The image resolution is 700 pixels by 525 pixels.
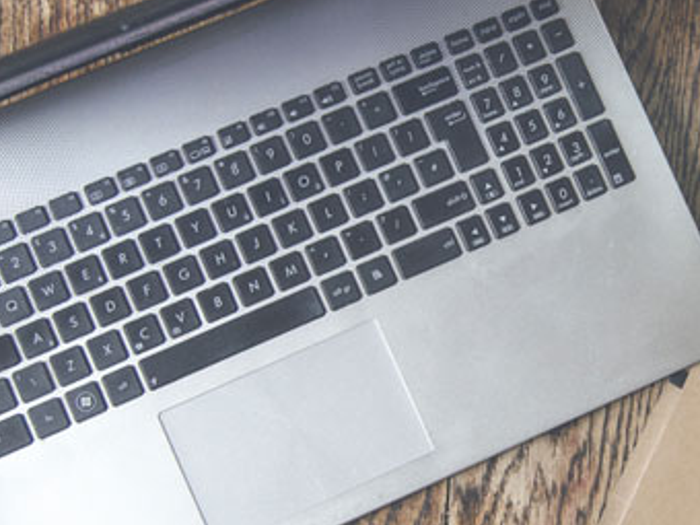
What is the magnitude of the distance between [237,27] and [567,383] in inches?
11.4

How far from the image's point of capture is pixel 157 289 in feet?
2.06

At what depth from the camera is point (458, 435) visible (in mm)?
610

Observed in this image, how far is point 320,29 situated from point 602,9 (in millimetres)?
181

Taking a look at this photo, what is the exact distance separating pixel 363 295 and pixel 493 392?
0.31 ft

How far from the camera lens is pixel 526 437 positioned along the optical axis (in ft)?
2.00

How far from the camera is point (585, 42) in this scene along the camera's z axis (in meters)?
0.62

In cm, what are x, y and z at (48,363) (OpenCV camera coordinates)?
(-17, 6, 63)

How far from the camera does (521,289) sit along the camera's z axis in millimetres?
612

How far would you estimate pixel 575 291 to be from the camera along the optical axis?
609 millimetres

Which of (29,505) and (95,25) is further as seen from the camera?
(29,505)

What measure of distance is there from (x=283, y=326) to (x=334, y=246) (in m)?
0.06

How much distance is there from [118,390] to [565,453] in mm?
269

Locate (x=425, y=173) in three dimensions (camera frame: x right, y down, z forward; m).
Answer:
(0.05, -0.05, 0.62)

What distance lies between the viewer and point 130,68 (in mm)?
641

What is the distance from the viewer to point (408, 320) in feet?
2.02

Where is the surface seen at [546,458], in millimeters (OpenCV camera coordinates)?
(122, 121, 633)

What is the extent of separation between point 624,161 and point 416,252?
14cm

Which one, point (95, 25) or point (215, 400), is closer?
point (95, 25)

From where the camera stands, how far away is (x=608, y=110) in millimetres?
618

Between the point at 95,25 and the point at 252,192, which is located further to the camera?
the point at 252,192
